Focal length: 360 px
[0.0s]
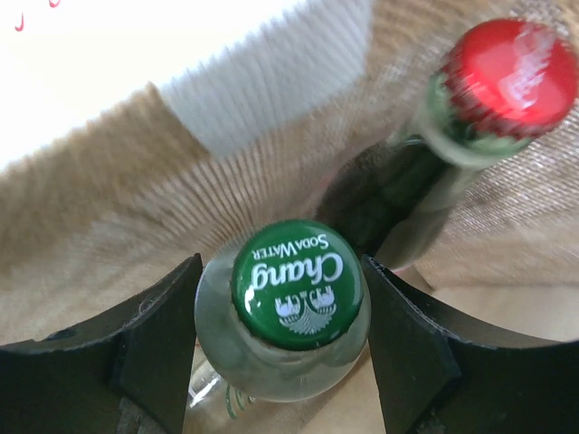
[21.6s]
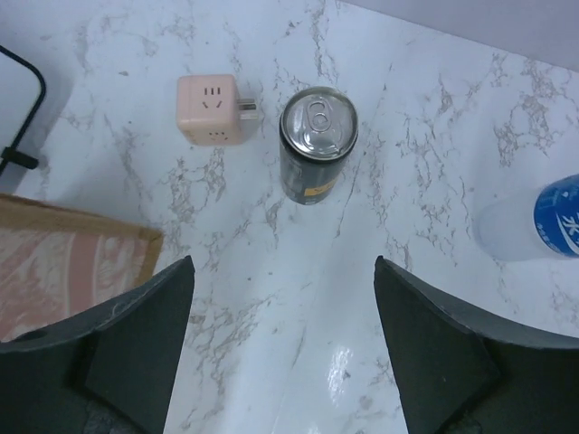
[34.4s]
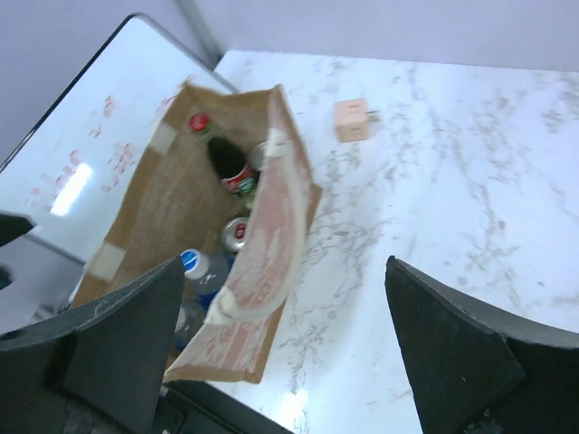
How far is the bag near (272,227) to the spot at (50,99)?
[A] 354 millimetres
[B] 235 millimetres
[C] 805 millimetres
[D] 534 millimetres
[D] 534 millimetres
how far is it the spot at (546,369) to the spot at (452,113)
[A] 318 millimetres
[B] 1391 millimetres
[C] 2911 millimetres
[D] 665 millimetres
[D] 665 millimetres
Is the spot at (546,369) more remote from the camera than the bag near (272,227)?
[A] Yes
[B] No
[B] No
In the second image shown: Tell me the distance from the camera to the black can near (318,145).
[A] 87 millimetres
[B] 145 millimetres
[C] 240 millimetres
[C] 240 millimetres
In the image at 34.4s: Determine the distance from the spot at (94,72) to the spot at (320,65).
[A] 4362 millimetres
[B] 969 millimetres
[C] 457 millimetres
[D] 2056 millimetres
[C] 457 millimetres
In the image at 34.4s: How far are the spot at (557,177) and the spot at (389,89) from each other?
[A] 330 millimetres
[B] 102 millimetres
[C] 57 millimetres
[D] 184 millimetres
[A] 330 millimetres
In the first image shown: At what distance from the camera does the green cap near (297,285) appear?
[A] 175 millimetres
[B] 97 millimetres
[B] 97 millimetres
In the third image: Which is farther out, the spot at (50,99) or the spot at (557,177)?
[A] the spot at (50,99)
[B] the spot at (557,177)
[A] the spot at (50,99)
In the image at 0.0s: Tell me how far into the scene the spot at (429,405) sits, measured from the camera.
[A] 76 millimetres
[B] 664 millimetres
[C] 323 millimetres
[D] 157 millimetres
[A] 76 millimetres
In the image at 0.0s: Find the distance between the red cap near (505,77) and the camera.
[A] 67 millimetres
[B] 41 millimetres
[A] 67 millimetres
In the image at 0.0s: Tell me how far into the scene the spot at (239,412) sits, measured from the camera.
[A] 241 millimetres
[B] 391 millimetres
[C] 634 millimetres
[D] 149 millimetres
[A] 241 millimetres
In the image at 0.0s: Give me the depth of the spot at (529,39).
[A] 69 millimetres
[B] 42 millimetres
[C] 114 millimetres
[A] 69 millimetres
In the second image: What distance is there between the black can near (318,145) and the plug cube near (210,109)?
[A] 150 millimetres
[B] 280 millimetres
[A] 150 millimetres
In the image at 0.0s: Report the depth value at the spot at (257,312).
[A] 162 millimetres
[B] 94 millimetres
[B] 94 millimetres
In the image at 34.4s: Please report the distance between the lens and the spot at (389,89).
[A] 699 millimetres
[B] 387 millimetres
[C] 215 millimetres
[A] 699 millimetres
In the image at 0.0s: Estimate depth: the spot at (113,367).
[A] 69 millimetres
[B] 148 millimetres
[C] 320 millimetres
[A] 69 millimetres
